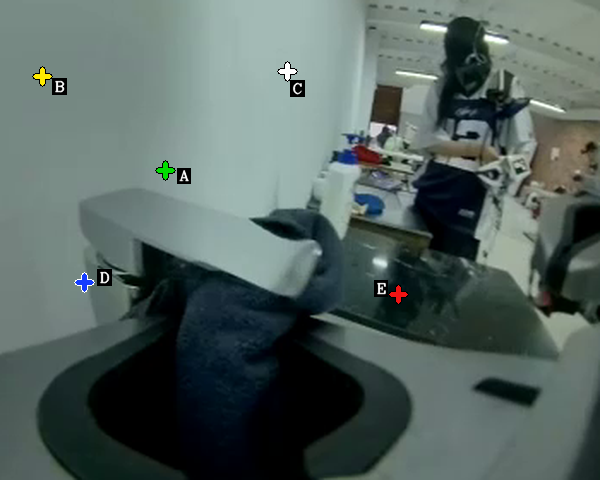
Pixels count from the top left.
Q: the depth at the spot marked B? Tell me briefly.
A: 0.070 m from the camera.
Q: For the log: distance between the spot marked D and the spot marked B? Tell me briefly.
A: Estimated: 0.144 m.
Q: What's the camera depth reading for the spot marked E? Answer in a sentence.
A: I'd say 0.409 m.
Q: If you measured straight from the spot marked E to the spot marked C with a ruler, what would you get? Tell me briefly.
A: About 0.448 m, straight-line.
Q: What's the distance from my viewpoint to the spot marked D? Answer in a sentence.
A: I'd estimate 0.147 m.
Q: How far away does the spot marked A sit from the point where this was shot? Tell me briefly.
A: Estimated at 0.201 m.
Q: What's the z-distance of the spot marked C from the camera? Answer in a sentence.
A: I'd estimate 0.454 m.
